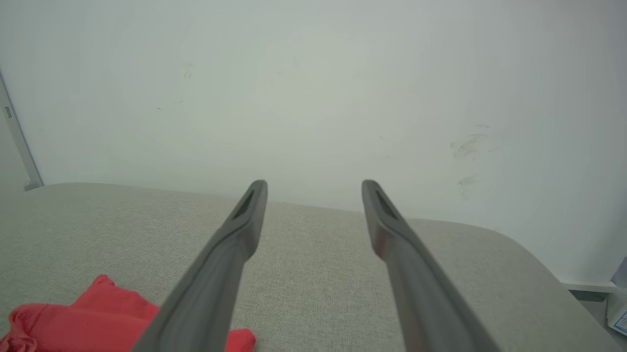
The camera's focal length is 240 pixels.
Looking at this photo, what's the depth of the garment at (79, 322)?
0.214 metres

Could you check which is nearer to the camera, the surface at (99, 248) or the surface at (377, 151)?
The surface at (99, 248)

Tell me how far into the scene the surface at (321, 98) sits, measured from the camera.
0.593 metres

